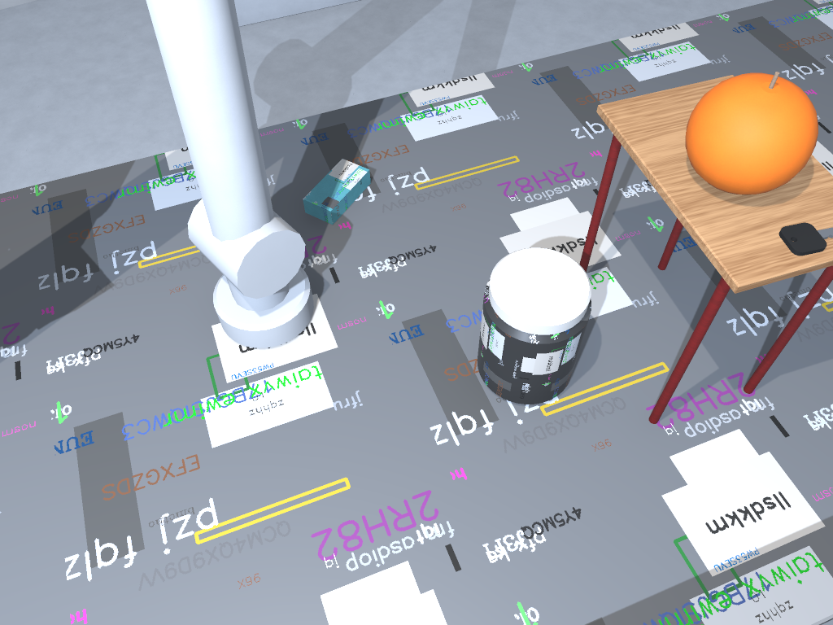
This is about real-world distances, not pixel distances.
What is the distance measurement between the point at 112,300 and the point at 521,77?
1.806ft

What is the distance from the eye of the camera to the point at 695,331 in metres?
0.50

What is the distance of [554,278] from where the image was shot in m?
0.55

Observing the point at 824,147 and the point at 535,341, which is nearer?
the point at 535,341

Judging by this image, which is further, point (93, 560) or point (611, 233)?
point (611, 233)

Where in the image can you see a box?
(337, 191)

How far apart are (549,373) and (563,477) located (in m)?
0.08

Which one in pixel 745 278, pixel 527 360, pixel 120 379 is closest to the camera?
pixel 745 278

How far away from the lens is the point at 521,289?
1.779 feet

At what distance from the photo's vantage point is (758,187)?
0.44 meters

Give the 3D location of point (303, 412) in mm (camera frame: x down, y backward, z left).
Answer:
(86, -614, 97)

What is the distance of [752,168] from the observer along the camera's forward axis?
0.43 m

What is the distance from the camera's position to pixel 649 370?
635mm

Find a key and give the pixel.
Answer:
(804, 238)

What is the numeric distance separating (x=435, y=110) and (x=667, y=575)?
0.57m

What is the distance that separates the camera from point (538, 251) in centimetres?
56.5

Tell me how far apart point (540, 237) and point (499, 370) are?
0.20 metres

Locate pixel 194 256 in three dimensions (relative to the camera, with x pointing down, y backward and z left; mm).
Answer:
(-56, -722, 225)

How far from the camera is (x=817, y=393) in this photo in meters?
0.62
